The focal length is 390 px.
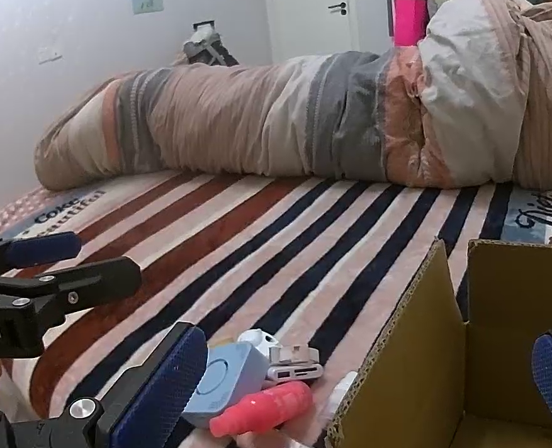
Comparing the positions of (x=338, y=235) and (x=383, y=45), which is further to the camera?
(x=383, y=45)

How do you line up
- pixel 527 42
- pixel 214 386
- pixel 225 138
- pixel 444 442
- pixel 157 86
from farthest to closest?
pixel 157 86, pixel 225 138, pixel 527 42, pixel 214 386, pixel 444 442

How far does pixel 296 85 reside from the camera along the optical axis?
2.417 ft

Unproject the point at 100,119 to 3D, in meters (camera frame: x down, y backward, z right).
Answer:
(-0.263, -0.922, -0.475)

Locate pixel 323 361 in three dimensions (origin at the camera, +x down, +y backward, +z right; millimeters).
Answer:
(140, -376, 44)

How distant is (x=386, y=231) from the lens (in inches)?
22.86

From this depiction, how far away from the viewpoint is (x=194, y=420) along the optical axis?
0.316m

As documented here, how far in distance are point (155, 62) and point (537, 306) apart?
9.723 feet

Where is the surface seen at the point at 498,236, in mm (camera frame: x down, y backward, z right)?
(19, -499, 323)

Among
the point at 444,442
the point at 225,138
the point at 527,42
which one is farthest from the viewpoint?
the point at 225,138

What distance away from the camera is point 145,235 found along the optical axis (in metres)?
0.701

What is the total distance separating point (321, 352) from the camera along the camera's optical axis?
0.387 m

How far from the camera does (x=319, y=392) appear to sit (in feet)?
1.129

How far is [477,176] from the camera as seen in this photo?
61.4 centimetres

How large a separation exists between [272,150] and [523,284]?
62.6cm

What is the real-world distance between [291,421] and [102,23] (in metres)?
2.750

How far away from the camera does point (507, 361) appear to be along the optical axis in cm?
22.7

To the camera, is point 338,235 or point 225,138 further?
point 225,138

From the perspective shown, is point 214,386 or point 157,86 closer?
point 214,386

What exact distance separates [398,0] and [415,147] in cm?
225.5

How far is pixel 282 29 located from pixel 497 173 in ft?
10.966

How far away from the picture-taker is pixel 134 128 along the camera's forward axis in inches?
36.51

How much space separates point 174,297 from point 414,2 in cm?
257.6
